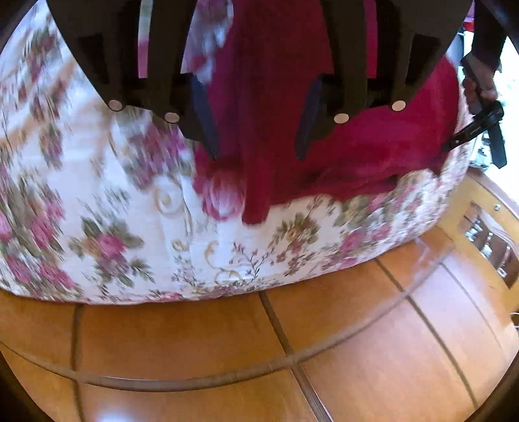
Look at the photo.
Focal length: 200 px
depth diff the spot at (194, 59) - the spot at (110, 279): -7.6 cm.
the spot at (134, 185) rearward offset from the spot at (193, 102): 7.8 cm.
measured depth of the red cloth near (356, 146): 18.9 cm.
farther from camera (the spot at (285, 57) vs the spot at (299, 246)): The spot at (299, 246).
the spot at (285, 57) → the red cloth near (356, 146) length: 12.0 cm.
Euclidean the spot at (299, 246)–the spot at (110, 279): 26.2 cm.
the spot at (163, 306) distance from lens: 29.6 cm.
